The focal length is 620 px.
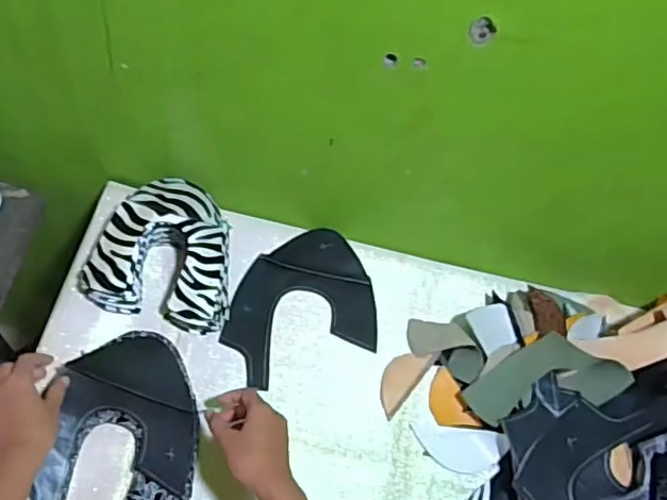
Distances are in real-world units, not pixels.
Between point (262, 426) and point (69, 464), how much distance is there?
0.220 meters

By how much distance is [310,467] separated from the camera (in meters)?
0.671

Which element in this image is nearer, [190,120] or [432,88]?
[432,88]

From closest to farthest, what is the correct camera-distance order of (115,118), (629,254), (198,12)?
(198,12) < (115,118) < (629,254)

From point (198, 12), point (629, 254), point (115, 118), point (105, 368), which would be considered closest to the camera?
point (198, 12)

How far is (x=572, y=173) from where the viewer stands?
740 millimetres

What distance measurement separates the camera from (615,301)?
2.718ft

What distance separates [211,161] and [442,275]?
0.319 meters

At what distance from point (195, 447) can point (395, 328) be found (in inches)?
11.17

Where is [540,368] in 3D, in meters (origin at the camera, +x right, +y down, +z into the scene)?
(0.221, 0.134, 0.722)

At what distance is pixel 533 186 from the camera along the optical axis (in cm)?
75.4

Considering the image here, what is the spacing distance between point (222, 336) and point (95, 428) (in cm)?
18.3

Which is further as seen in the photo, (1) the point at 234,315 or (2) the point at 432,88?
(1) the point at 234,315

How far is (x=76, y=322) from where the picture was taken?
2.265ft

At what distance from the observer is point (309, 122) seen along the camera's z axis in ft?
2.167

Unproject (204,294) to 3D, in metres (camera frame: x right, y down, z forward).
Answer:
(-0.150, 0.051, 0.693)

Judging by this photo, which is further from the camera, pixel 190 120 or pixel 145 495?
pixel 190 120

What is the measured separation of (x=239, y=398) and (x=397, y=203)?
292mm

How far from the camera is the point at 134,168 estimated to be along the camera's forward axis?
765mm

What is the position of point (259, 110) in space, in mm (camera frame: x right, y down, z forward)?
(-82, -145, 657)

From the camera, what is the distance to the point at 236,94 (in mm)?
642

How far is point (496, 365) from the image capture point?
0.735 m

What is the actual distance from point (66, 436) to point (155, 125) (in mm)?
357
